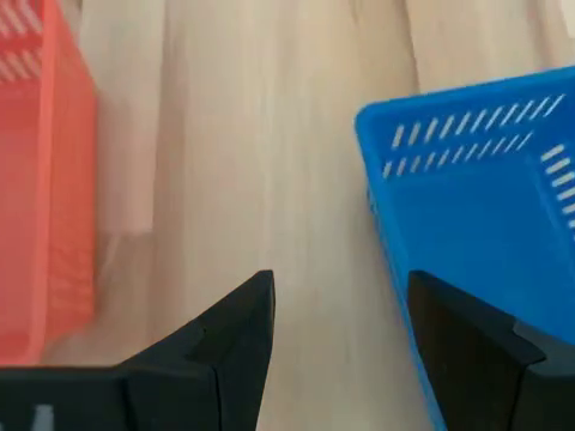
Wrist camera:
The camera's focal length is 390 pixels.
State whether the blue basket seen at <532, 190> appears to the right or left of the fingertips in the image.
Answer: Right.
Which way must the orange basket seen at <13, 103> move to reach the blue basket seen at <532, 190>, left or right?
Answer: Right.
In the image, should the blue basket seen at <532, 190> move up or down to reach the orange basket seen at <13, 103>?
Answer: Up.
